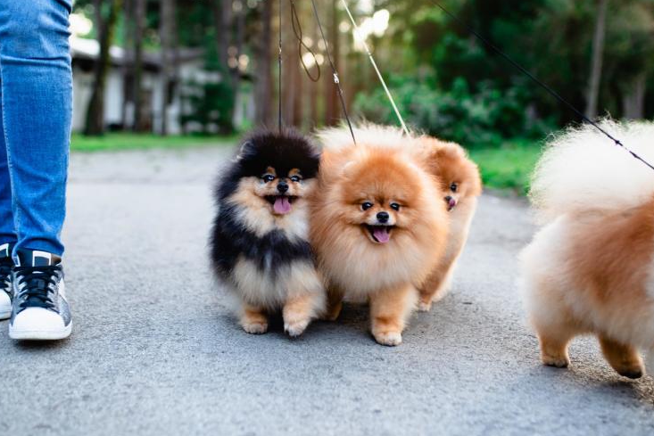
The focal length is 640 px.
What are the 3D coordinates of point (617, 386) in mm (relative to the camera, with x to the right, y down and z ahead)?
(993, 575, 2164)

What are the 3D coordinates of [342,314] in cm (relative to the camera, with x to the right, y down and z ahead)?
(7, 46, 308)

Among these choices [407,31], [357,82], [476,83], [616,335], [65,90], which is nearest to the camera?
[616,335]

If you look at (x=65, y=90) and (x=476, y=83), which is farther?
(x=476, y=83)

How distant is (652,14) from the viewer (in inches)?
711

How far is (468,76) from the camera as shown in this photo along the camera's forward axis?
59.8 feet

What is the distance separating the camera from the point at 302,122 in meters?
30.7

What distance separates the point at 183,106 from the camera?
95.6 feet

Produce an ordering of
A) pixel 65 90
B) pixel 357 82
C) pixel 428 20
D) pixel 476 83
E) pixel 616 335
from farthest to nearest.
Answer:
pixel 357 82, pixel 428 20, pixel 476 83, pixel 65 90, pixel 616 335

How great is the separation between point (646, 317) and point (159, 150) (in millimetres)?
15707

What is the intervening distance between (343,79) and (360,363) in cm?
4086

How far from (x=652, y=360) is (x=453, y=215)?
1.59m

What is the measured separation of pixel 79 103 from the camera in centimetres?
3051

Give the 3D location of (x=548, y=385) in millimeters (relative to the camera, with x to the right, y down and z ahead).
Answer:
(733, 555, 2107)

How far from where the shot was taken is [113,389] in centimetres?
192

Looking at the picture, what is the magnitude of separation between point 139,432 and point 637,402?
4.92 ft

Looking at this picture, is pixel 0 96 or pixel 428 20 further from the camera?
pixel 428 20

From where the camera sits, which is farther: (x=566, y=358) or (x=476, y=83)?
(x=476, y=83)

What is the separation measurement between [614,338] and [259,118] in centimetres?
2210

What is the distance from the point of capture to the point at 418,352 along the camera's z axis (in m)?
2.43

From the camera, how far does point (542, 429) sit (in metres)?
1.75

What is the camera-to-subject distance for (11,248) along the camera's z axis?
2666 mm

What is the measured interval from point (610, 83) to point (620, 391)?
64.3 feet
